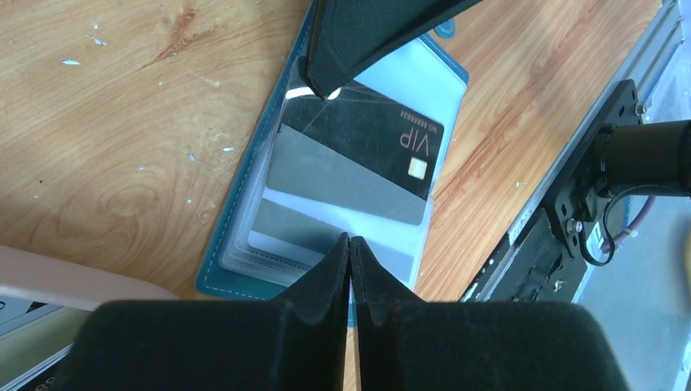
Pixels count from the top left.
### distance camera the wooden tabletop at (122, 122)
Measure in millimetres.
around 119 millimetres

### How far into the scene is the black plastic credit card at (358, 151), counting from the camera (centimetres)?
around 15.7 centimetres

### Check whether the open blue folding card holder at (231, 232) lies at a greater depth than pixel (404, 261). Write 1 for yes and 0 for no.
0

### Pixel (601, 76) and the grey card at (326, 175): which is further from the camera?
pixel (601, 76)

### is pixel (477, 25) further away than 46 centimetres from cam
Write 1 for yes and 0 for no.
0

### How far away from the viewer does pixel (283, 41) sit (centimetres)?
around 15.0 centimetres

